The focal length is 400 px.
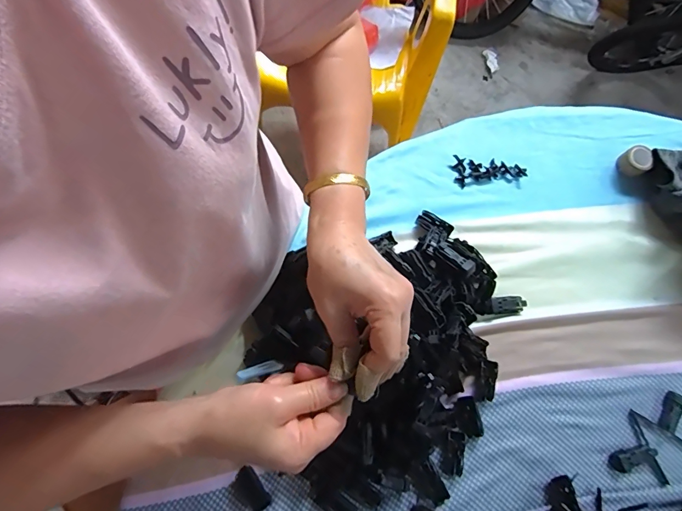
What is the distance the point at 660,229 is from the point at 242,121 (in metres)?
0.574

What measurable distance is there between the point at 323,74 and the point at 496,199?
12.82 inches

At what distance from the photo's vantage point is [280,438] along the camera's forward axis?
0.873ft

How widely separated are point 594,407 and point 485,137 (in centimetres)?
37.9

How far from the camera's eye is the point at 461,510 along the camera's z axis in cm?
45.0

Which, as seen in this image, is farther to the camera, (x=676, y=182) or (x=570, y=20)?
(x=570, y=20)

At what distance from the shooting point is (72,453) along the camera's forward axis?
270 mm

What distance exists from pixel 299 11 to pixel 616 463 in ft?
1.858

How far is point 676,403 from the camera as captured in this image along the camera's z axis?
47.1cm

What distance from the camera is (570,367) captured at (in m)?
0.488

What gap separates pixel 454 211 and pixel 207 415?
0.396m

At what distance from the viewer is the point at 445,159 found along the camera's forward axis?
557mm

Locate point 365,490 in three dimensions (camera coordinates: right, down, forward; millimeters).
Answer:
(28, 262, 450)

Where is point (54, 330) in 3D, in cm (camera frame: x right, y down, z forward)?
(-13.6, 3.6, 19.9)

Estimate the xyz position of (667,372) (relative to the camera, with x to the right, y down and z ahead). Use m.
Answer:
(0.413, 0.148, 0.495)

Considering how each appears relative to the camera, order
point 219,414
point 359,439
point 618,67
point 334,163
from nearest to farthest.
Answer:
point 219,414, point 334,163, point 359,439, point 618,67

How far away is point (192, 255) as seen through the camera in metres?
0.243

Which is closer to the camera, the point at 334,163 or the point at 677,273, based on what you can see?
the point at 334,163

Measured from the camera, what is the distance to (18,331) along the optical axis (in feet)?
0.611

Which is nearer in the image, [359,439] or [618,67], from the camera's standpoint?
[359,439]

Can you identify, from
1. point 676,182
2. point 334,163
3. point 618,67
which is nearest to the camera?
point 334,163

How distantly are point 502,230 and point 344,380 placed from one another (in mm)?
348

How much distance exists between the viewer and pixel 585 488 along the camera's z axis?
0.455 meters
